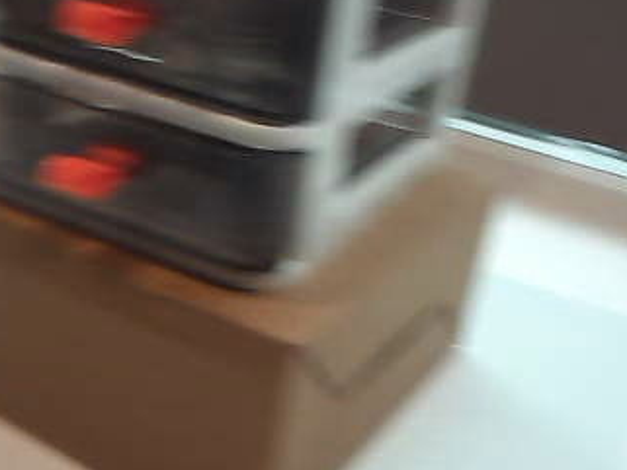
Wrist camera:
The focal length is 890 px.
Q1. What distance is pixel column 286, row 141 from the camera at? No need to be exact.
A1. Looks like 27 cm.

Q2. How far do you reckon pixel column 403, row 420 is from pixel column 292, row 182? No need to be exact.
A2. My estimate is 15 cm.

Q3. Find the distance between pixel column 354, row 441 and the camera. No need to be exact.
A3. Approximately 34 cm.

